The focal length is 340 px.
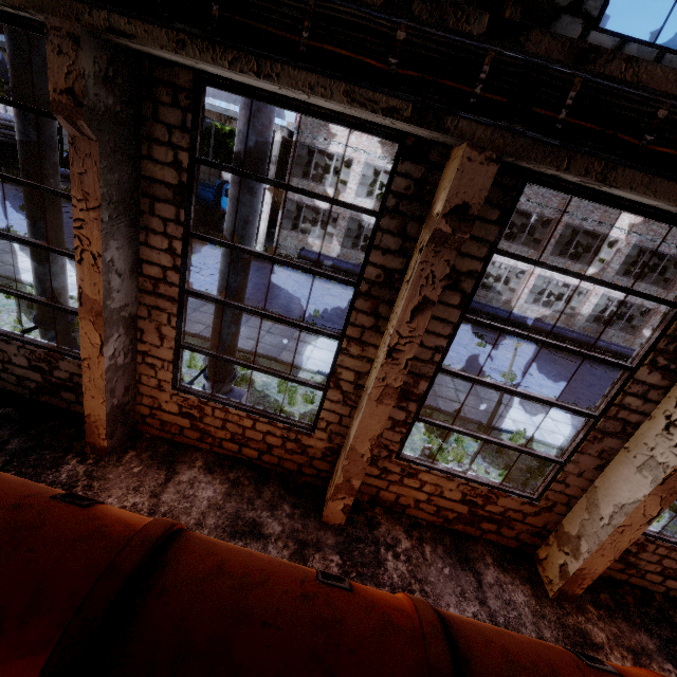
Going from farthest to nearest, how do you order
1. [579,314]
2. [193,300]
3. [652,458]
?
[579,314] > [193,300] > [652,458]

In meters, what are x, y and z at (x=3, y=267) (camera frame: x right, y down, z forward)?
(-12.51, -2.67, 12.65)

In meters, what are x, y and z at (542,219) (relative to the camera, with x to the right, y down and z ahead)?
(18.68, -10.91, 31.05)

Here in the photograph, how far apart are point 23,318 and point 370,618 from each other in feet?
40.8

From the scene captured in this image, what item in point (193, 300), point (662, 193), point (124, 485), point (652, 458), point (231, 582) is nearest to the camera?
point (231, 582)

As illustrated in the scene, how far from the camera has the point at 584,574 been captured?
5.98m

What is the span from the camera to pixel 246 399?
8375mm

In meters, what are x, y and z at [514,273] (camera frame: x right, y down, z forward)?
(24.55, -9.07, 47.19)

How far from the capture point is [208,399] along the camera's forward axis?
21.5ft

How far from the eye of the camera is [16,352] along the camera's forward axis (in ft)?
21.9

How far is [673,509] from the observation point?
33.9ft

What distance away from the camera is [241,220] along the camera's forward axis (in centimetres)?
610

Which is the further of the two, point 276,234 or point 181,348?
point 276,234

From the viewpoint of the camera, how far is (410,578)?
591 centimetres

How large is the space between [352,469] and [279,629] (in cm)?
283

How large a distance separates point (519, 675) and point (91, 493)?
6.43 metres

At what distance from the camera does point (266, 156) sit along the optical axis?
5.81 metres

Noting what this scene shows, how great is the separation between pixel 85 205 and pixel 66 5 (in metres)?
2.03

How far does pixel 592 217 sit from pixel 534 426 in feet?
54.6

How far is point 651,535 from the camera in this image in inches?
255

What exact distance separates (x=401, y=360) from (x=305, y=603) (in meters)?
2.98

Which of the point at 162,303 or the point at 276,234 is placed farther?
the point at 276,234
